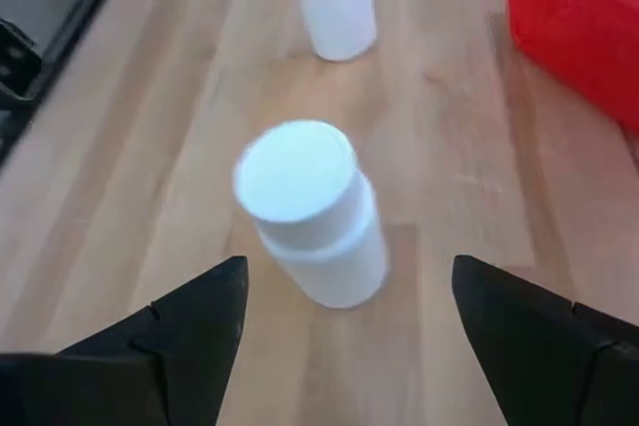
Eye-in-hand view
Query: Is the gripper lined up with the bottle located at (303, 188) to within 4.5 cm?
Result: yes
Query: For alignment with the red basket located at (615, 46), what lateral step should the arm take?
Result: I'd say 9.8 cm to the right.
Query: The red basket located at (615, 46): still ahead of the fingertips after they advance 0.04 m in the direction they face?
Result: yes
